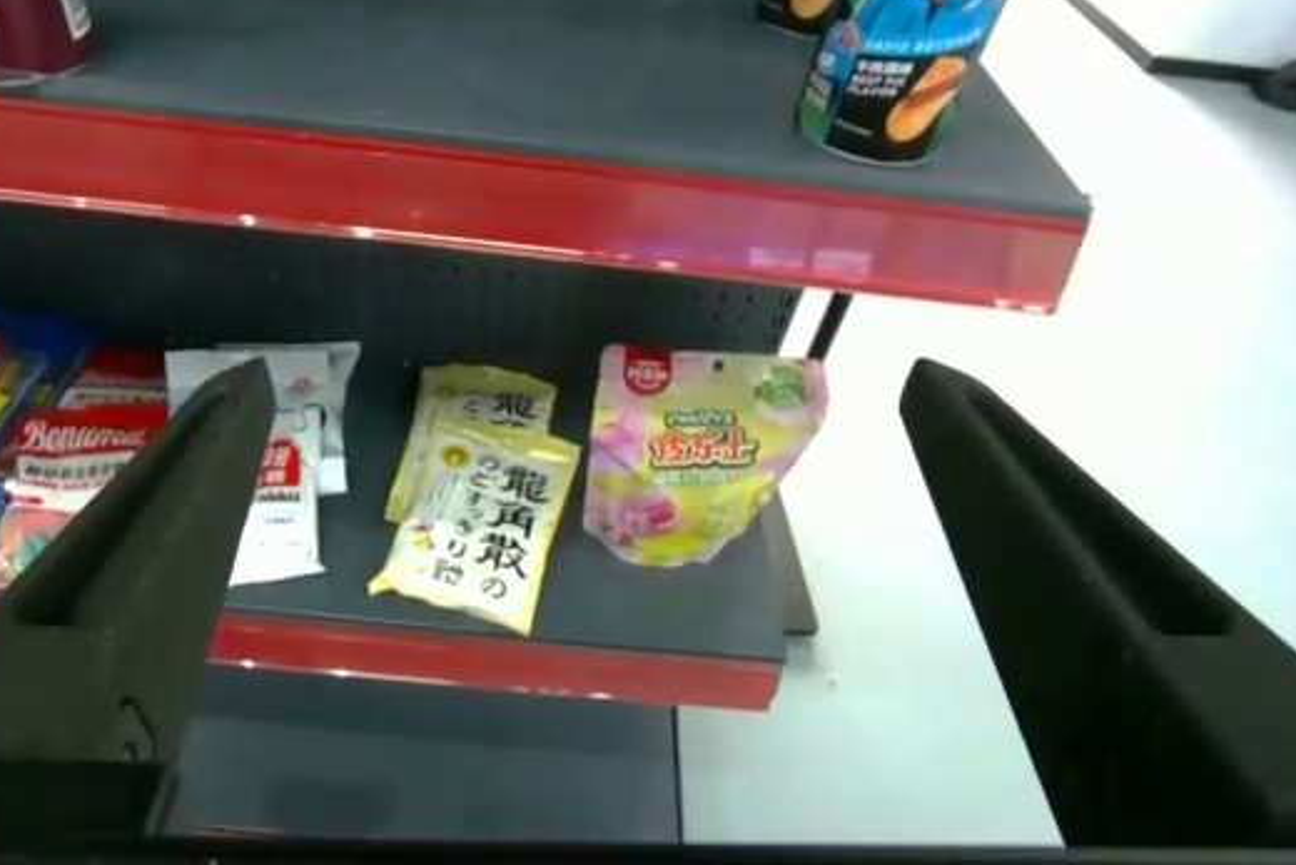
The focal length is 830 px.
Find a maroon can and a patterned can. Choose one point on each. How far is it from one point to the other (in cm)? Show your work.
Maroon can: at (1, 18), depth ≈ 31.7 cm
Patterned can: at (903, 46), depth ≈ 32.0 cm
Gap across the image ≈ 35.0 cm
Depth gap = 32.0 − 31.7 = 0.3 cm
Total distance = √(gap across the image² + depth gap²) = √(35.0² + 0.3²) = 35.0 cm
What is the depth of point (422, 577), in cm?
66.3
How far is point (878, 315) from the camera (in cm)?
177.0
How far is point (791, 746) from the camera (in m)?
1.148
